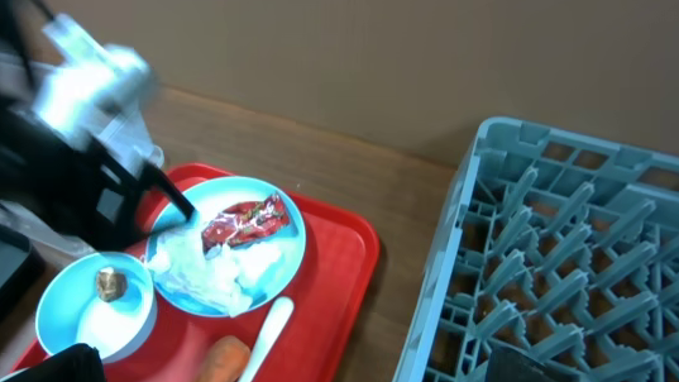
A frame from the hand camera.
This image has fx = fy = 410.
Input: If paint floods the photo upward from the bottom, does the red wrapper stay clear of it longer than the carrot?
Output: yes
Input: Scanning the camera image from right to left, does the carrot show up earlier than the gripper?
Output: no
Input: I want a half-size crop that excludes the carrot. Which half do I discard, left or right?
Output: left
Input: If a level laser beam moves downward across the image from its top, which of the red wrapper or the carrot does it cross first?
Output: the red wrapper
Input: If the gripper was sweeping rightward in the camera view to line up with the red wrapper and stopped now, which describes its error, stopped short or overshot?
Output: overshot
